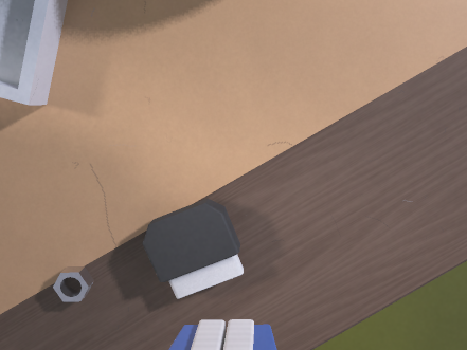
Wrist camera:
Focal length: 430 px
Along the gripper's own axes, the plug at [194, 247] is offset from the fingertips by 1.9 centimetres left, 0.3 centimetres up and 6.6 centimetres forward.
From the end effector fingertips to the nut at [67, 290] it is 10.7 centimetres.
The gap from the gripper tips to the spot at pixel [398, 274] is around 10.8 centimetres.
